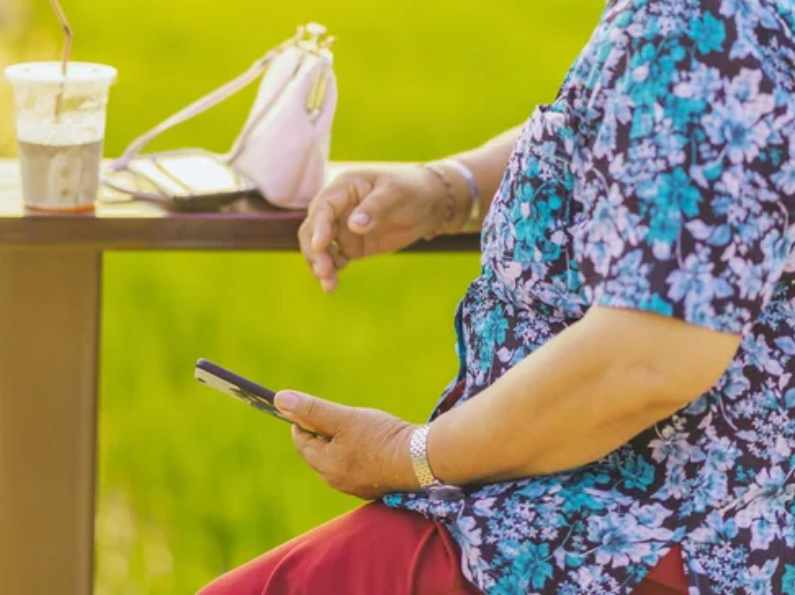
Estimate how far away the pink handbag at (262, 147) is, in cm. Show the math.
Edge pixels: (113, 188), (333, 37)
Actual size ≈ 24.5 cm
Size in pixels = √((333 - 113)² + (188 - 37)²) = 267 px
Focal length ≈ 3830 px
Depth = focal length × actual size / size in pixels = 3830 × 24.5 / 267 = 351.4 cm
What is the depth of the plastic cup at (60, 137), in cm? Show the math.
Edge pixels: (56, 61), (56, 213)
Actual size ≈ 13.5 cm
Size in pixels = 213 - 61 = 152 px
Depth = focal length × actual size / size in pixels = 3830 × 13.5 / 152 = 340.2 cm
